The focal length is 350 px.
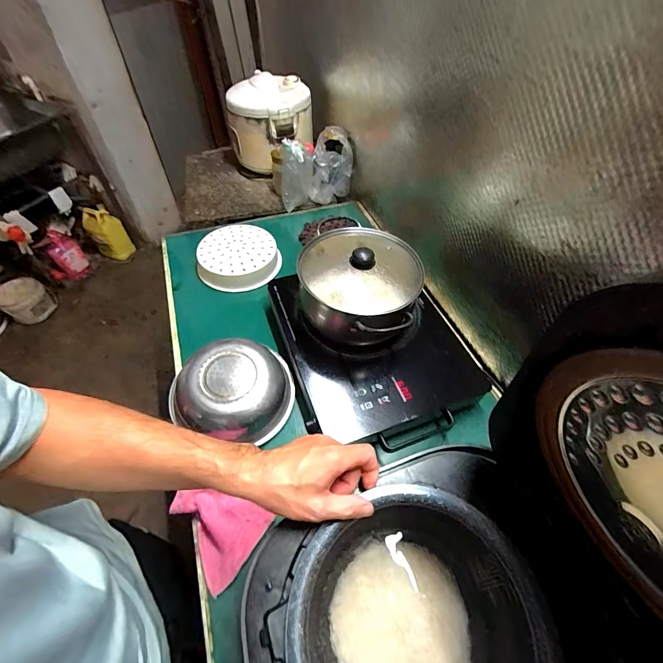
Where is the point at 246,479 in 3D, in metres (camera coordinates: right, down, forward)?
(-0.082, 0.142, 0.332)

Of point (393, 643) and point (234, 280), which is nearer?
point (393, 643)

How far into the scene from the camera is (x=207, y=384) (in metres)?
0.576

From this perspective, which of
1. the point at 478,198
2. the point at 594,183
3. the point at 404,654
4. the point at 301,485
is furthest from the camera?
the point at 478,198

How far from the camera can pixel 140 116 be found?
74.90 inches

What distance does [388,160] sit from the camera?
1002 millimetres

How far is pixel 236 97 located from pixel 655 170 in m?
1.146

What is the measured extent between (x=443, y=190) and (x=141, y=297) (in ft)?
5.928

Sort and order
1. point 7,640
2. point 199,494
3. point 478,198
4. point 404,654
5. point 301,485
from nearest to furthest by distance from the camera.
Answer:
point 7,640
point 301,485
point 404,654
point 199,494
point 478,198

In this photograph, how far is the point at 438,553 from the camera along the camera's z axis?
0.418 metres

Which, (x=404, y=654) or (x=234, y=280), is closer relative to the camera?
(x=404, y=654)

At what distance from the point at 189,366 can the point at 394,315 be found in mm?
365

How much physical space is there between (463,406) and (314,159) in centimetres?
80.0

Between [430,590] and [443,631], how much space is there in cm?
3.8

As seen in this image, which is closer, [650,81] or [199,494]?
[650,81]

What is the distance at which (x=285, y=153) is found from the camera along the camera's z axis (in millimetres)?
1012

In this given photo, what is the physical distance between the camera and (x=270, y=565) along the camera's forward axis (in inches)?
13.59

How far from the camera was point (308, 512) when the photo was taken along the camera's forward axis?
33.0 centimetres

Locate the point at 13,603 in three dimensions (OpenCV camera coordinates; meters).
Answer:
(-0.199, 0.170, 0.217)

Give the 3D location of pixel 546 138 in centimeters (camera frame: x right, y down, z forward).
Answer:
(29.5, -26.5, 47.5)

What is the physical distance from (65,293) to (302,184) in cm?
177.3

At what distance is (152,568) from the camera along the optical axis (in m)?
0.643

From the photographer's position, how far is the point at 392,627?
0.386 m
